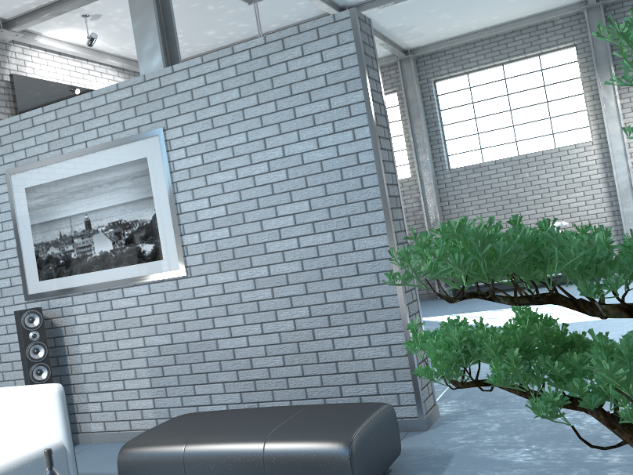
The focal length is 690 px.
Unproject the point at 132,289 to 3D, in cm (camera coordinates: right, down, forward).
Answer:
(-129, 37, 483)

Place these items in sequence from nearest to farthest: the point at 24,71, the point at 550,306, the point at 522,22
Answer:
the point at 24,71
the point at 550,306
the point at 522,22

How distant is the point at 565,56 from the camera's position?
34.9 feet

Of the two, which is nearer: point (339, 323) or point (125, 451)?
point (125, 451)

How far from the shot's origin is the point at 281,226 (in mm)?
4346

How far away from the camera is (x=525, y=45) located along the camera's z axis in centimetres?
1067

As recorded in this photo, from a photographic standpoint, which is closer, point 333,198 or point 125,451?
point 125,451

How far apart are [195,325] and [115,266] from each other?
29.7 inches

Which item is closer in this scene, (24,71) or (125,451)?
(125,451)

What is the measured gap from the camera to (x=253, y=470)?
10.3 feet

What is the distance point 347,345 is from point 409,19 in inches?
258

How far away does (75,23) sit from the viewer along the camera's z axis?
7.52m

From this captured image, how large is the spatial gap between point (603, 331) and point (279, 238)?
3.43 metres

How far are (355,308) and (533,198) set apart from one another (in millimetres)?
7330

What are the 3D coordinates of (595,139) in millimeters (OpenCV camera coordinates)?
(4096, -1437, 10362)

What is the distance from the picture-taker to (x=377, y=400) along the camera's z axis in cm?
415

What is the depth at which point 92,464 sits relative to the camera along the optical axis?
446 centimetres

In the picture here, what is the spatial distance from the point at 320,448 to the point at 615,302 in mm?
5819

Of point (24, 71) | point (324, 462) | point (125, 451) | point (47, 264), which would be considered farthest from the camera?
point (24, 71)

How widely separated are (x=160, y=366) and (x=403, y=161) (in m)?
7.71

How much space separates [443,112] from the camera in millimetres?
11417

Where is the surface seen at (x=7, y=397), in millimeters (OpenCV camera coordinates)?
(-1707, 885, 3790)

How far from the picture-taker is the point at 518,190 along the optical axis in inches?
426
